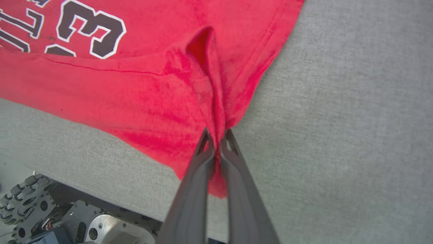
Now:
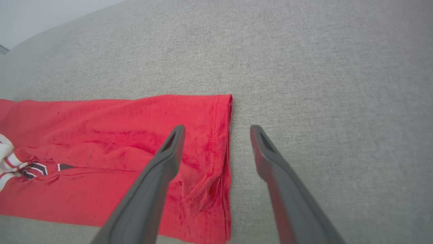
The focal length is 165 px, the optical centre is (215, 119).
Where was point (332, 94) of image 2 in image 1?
[391, 76]
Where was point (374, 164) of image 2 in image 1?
[399, 167]
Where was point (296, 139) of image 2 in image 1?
[330, 119]
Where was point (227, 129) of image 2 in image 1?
[254, 88]
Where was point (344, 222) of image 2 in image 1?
[344, 212]
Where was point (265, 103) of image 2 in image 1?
[309, 64]
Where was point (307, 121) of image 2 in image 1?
[350, 101]
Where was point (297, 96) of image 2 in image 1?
[350, 66]
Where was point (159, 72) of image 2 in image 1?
out of view
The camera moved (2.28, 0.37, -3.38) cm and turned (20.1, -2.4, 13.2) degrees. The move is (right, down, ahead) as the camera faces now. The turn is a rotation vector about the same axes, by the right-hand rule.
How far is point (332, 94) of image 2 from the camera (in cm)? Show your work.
In image 1: (391, 76)
Lens distortion: too large to triangulate
Depth ≈ 16.3 cm
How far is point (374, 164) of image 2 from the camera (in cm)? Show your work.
In image 1: (399, 167)
Lens distortion: too large to triangulate
Depth ≈ 13.5 cm
